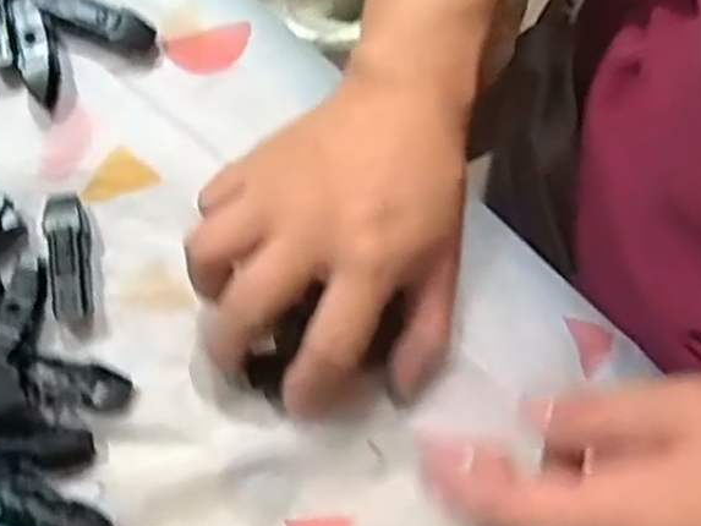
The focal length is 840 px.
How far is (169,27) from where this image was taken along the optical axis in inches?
14.47

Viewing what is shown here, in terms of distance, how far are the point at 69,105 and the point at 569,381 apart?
24.0 centimetres

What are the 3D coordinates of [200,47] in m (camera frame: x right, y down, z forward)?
(-0.067, -0.096, 0.367)

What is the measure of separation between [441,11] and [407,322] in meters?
0.121

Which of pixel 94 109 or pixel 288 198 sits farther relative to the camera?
pixel 94 109

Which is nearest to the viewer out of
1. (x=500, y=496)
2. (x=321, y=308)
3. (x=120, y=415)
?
(x=500, y=496)

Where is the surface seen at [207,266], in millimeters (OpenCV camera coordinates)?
(-53, 1, 308)

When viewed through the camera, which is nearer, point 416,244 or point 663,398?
point 663,398

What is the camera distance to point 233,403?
1.133ft

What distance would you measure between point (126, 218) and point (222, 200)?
0.056 metres

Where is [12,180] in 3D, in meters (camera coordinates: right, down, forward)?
(-0.144, -0.035, 0.348)

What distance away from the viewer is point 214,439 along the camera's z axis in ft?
1.117

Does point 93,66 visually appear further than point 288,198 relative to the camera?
Yes

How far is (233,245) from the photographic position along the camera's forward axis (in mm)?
308

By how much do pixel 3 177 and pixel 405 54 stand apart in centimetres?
17.7

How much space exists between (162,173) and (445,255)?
0.126 meters

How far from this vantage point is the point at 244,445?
1.116ft

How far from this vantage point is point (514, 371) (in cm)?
34.2

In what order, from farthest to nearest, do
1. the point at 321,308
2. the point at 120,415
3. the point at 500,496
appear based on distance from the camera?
1. the point at 120,415
2. the point at 321,308
3. the point at 500,496

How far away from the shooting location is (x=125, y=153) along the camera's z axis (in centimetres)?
35.5

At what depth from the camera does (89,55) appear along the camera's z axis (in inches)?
14.22

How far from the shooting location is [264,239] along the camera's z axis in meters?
0.307

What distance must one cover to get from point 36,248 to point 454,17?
0.639ft
